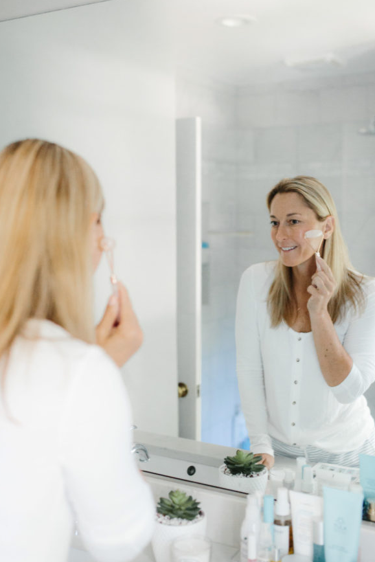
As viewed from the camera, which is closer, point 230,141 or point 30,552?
point 30,552

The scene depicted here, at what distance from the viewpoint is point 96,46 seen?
151 centimetres

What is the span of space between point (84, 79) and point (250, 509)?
109 cm

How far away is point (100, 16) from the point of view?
1484 mm

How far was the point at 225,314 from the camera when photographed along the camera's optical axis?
1376mm

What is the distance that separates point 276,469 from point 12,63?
123 cm

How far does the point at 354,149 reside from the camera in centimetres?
117

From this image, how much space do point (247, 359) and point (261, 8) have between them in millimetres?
754

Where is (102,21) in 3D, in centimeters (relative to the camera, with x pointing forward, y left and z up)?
(149, 21, 64)

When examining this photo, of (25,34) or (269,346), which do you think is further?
(25,34)

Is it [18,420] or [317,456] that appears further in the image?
[317,456]

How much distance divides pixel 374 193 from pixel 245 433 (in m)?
0.59

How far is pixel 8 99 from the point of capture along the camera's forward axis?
5.35 ft

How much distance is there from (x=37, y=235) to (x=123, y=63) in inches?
32.4

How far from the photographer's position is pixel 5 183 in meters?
0.85

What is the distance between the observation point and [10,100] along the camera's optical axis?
1.63m

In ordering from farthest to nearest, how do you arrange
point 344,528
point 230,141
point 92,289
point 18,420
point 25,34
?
point 25,34
point 230,141
point 344,528
point 92,289
point 18,420

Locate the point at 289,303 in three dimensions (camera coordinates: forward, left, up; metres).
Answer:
(1.28, -0.22, -0.05)

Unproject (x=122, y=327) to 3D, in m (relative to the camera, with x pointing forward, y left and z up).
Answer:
(1.14, 0.12, -0.09)

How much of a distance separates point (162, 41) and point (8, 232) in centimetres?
80

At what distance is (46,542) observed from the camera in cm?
80

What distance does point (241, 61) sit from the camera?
1.30 m

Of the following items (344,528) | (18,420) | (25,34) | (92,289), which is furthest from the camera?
(25,34)
